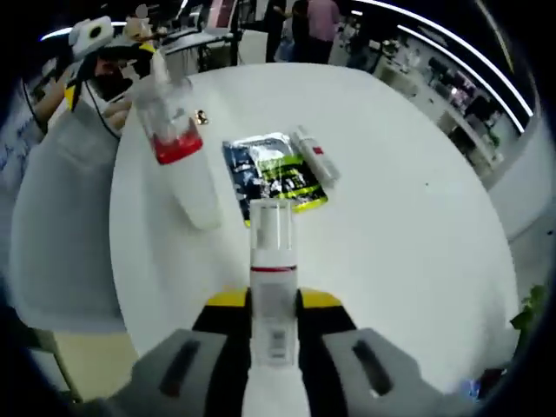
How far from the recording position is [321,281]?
0.633 feet

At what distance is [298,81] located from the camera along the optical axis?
0.472m

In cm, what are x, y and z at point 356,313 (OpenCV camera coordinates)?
(9.4, 12.5, 17.5)

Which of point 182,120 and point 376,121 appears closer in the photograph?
point 182,120

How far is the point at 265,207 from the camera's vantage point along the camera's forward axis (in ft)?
0.351

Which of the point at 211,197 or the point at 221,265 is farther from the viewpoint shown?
the point at 221,265

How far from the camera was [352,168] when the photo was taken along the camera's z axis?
289mm

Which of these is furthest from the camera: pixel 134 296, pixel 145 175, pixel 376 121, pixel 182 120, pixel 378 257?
pixel 376 121

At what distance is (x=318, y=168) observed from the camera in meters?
0.250

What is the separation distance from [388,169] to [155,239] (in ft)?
1.337

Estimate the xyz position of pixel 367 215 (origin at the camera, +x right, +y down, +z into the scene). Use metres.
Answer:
(0.134, 0.012, 0.245)

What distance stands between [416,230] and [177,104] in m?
0.349

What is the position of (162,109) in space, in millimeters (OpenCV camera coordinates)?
(-70, -60, 84)

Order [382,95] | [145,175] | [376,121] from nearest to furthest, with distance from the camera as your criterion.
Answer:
[145,175], [376,121], [382,95]

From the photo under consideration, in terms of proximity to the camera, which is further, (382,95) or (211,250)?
(382,95)

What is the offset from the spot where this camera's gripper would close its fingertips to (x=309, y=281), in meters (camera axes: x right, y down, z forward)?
(0.026, 0.028, 0.065)

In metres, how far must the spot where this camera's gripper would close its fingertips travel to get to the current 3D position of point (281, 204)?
0.061

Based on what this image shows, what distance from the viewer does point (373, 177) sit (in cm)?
28.7

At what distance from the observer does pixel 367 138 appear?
0.348 metres

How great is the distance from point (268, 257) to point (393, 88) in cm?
331.1

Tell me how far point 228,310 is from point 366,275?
185mm

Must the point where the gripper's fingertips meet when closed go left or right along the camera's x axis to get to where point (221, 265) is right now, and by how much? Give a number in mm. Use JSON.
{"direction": "left", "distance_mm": 74}

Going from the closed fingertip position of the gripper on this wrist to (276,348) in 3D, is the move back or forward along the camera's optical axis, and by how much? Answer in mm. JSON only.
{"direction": "back", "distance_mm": 34}

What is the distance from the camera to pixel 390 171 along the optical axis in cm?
30.2

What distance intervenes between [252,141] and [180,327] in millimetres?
293

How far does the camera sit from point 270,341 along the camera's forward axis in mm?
94

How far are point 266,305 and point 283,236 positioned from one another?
4.2 cm
